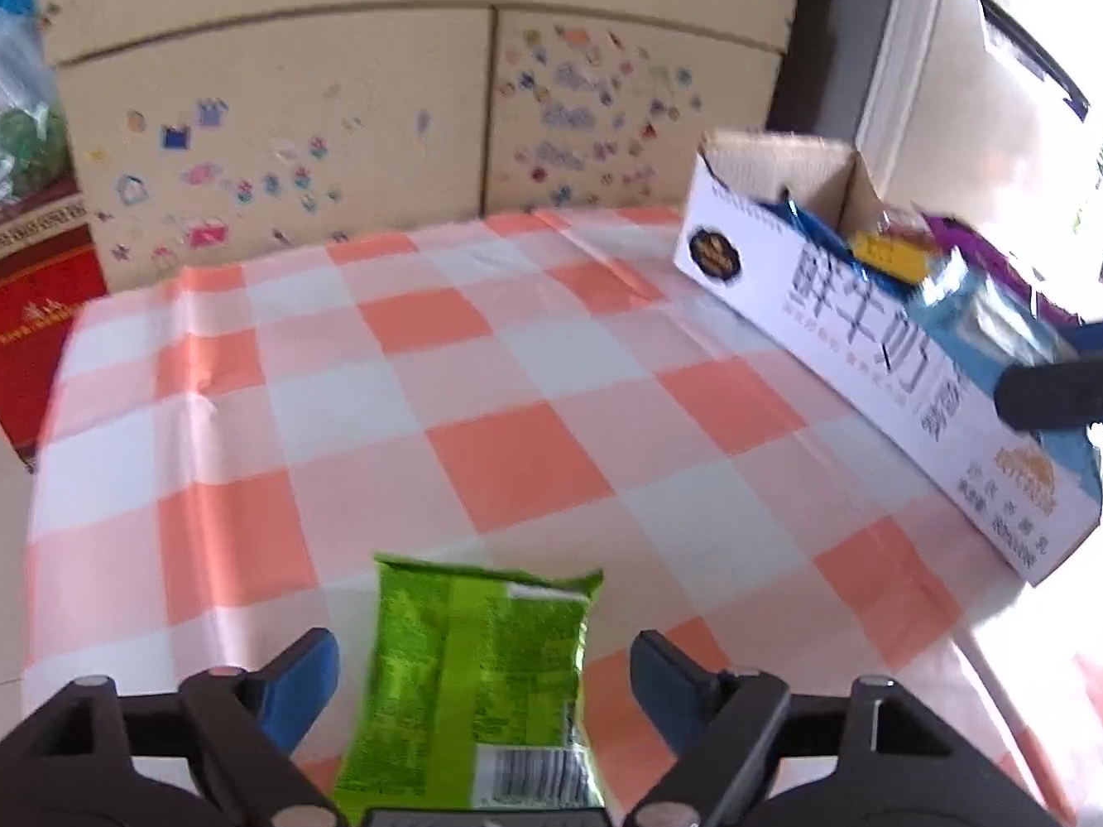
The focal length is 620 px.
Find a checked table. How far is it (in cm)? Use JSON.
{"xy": [493, 401], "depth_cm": 25.5}
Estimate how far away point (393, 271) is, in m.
0.338
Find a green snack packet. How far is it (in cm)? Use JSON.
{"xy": [472, 697], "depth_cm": 15.4}
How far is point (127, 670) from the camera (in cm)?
16.4
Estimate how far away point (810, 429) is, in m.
0.256
